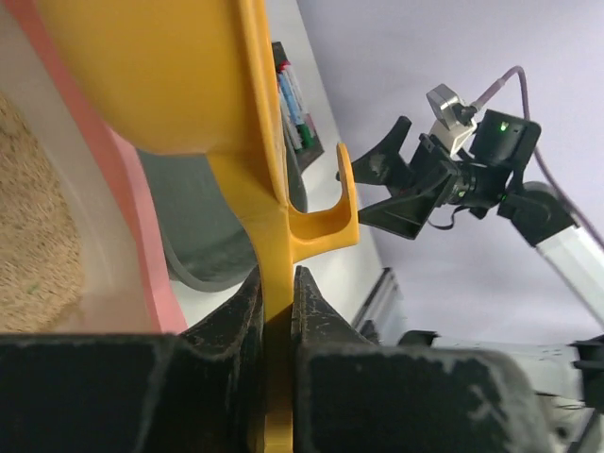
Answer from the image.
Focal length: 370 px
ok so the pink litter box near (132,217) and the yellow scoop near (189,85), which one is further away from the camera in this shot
The pink litter box is further.
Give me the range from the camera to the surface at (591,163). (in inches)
The depth is 25.5 in.
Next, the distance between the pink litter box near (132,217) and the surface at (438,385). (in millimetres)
Around 240 mm, point to point.
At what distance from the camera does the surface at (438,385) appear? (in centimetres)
About 3.2 cm.
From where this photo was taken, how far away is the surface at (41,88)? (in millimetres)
Estimated at 266 mm.
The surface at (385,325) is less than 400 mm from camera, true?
no
